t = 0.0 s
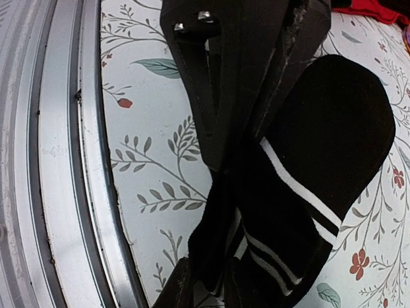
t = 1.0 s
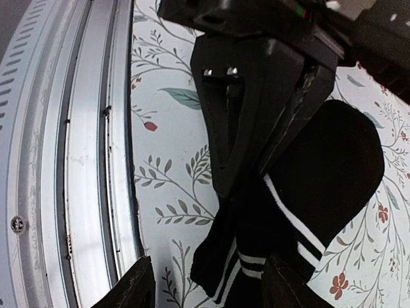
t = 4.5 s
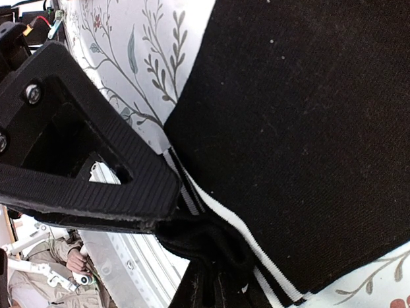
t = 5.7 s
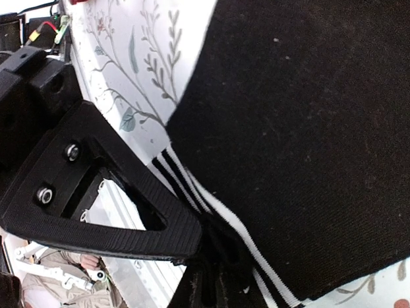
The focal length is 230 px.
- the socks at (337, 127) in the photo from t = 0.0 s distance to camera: 0.121 metres.
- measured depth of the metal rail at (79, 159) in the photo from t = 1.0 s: 0.124 metres.
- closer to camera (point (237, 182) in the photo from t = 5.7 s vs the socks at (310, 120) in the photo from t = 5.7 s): The socks at (310, 120) in the photo from t = 5.7 s.
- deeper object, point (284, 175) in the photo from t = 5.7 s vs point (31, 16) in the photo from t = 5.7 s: Point (31, 16) in the photo from t = 5.7 s.
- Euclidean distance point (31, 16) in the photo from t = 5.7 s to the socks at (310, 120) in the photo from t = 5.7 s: 0.437 metres.
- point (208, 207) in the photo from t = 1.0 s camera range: 0.127 metres.
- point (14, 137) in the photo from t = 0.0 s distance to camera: 0.102 metres.
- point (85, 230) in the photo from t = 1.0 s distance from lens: 0.111 metres.
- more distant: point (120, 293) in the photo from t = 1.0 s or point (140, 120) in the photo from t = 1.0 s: Point (140, 120) in the photo from t = 1.0 s.
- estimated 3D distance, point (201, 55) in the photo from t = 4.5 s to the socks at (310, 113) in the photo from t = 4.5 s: 0.044 metres.
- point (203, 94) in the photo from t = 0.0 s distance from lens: 0.098 metres.
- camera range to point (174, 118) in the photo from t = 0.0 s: 0.117 metres.
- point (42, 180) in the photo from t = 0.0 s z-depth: 0.099 metres.
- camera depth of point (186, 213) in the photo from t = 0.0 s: 0.104 metres.
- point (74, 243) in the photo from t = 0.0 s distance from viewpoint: 0.092 metres.
